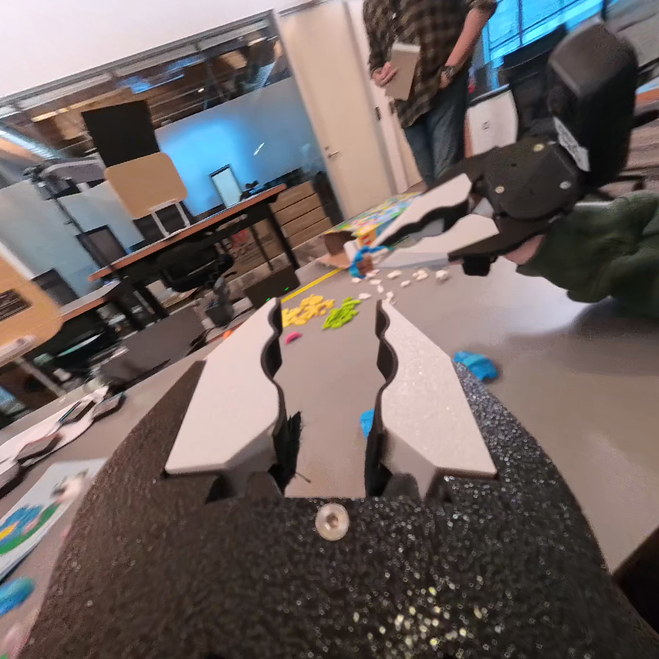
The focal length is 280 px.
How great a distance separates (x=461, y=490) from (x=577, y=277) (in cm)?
30.6

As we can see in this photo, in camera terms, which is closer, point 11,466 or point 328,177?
point 11,466

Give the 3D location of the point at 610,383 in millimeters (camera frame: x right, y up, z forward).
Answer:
(222, -43, 219)

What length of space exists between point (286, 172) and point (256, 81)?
1.00 m

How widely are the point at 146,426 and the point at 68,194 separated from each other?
1999 mm

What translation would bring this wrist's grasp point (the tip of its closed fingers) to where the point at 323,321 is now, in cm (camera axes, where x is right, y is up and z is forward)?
(-1.1, -0.2, 33.1)

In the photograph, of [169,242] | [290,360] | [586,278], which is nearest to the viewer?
[586,278]

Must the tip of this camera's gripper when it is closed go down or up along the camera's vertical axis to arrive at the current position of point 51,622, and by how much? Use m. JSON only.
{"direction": "down", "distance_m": 0.059}

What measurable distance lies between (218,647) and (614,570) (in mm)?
210

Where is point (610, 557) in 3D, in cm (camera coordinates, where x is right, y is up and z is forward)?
(14.9, -12.1, 14.6)

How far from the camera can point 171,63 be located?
3.01 metres

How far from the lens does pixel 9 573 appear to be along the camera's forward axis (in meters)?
0.29

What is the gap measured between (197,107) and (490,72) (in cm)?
520.0

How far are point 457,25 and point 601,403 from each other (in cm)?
216.7

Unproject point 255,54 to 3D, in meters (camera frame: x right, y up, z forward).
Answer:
(-0.862, 3.203, 3.223)

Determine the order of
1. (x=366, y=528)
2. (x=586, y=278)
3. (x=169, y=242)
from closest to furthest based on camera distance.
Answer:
(x=366, y=528) → (x=586, y=278) → (x=169, y=242)

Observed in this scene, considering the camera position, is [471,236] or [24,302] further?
[24,302]

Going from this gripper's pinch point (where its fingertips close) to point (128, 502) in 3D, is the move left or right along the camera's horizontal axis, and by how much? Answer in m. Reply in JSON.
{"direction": "left", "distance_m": 0.041}

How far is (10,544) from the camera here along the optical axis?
0.32m

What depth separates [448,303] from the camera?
38.8 cm

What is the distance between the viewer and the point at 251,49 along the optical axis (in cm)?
319.2

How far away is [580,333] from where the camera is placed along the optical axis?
26.6 cm

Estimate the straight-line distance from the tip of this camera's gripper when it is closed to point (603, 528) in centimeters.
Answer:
20.0

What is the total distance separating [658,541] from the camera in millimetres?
147

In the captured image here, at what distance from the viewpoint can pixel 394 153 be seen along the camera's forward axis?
4.19 m

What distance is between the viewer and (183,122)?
10.457ft

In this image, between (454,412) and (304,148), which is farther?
(304,148)
